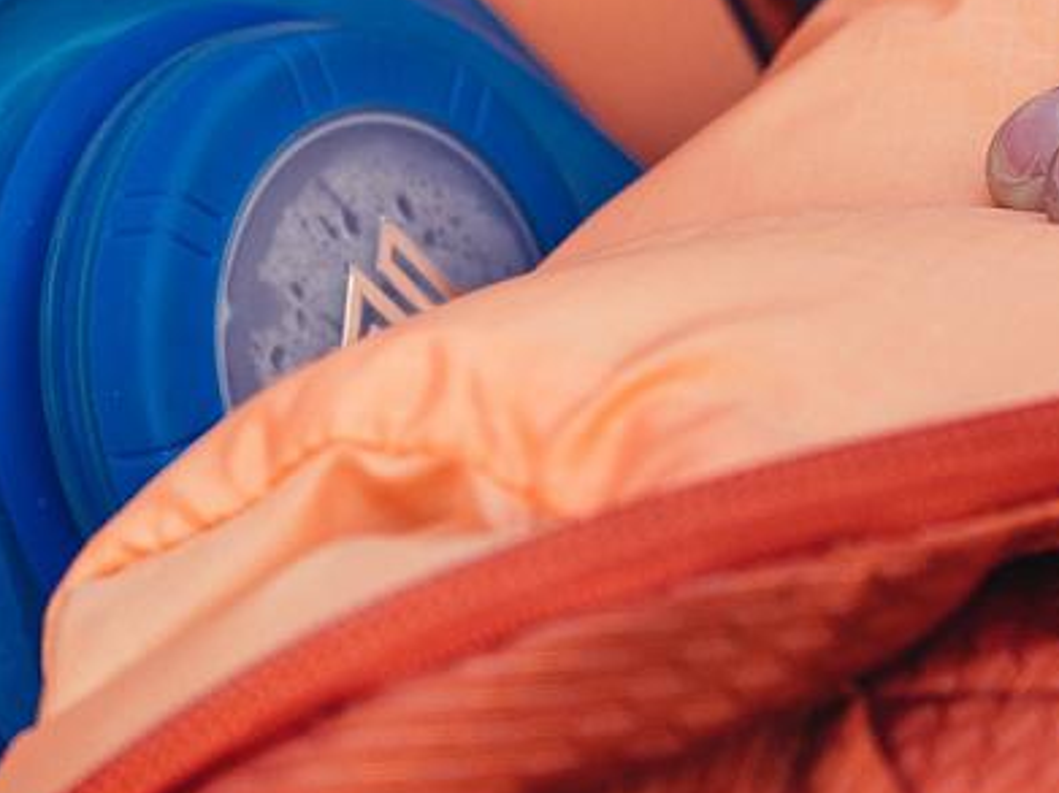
From this vantage point, how far off is the blue reservoir lid located at column 285, row 220?
(1) 67.7 cm
(2) 101.5 cm
(3) 152.0 cm
(4) 45.2 cm

1

